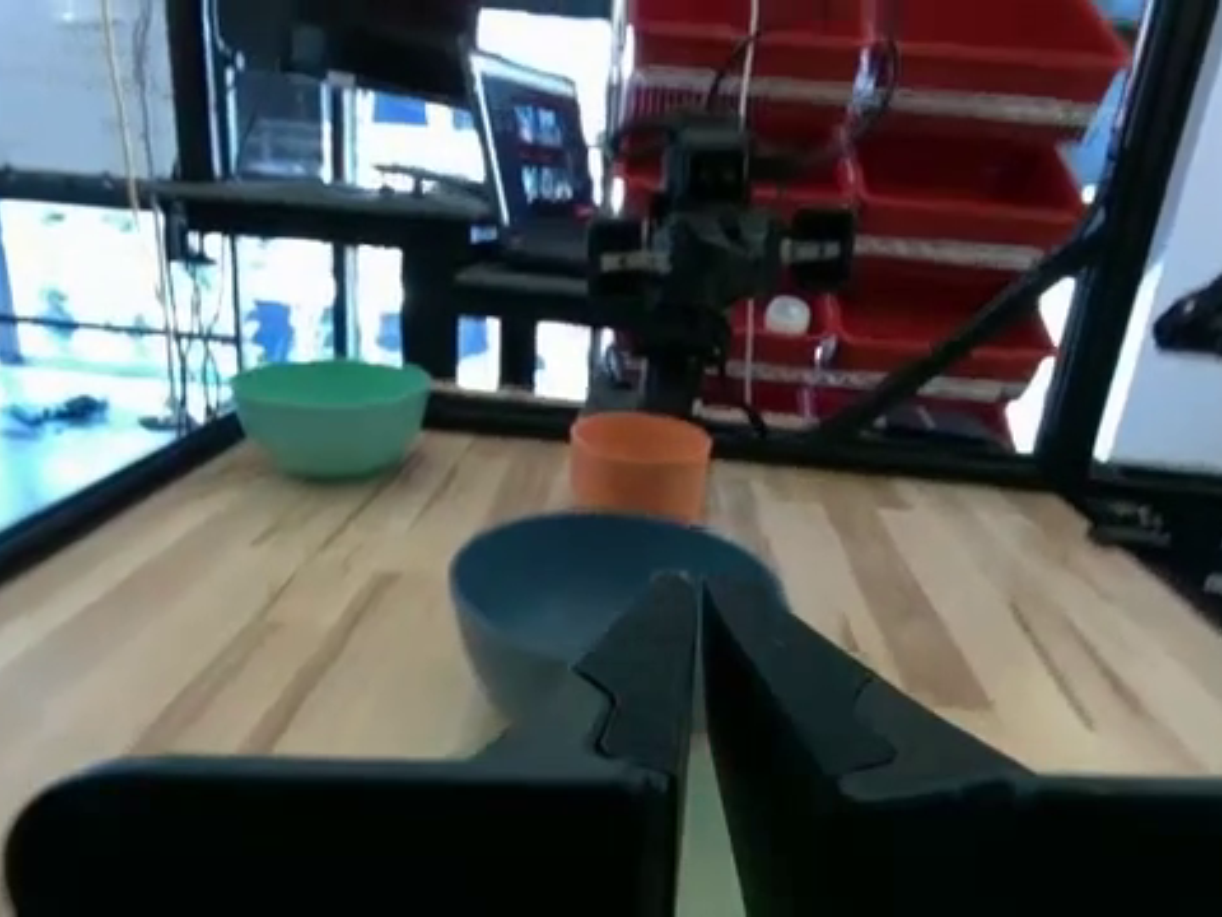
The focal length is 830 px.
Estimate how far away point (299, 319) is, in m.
3.35
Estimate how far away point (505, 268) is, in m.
1.09
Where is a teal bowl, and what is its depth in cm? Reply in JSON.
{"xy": [329, 411], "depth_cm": 59.5}
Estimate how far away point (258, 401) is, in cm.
59.4
